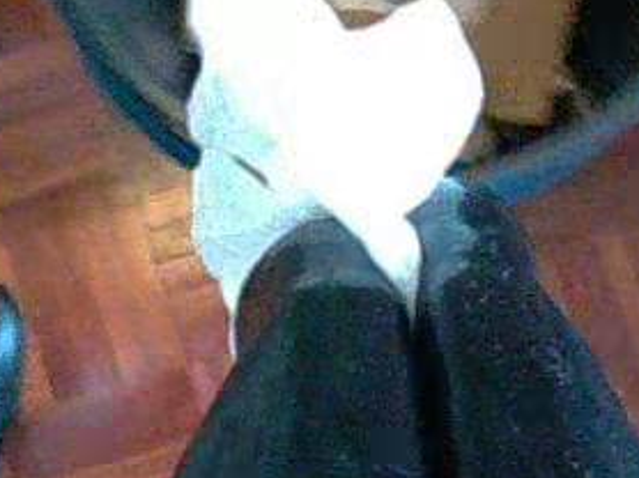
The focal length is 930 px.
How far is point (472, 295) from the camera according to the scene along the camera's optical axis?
66mm

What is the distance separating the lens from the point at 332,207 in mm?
82

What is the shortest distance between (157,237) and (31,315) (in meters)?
0.110

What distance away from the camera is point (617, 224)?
0.638 metres

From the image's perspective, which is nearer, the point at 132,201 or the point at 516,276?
the point at 516,276

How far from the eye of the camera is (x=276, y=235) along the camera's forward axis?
8.5cm

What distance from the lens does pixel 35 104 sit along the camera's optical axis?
0.672 m

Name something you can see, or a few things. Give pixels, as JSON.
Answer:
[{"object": "white tissue", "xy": [325, 111]}]

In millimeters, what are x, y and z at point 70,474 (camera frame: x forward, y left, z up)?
(661, 180, -170)

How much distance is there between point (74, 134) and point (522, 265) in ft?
2.064

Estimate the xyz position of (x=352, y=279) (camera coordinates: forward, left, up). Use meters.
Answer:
(0.070, -0.002, -0.003)

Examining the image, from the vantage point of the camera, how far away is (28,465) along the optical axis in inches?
26.17

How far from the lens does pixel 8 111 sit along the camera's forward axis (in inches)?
26.52

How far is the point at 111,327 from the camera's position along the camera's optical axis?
2.173 feet

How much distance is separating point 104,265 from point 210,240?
0.586 m
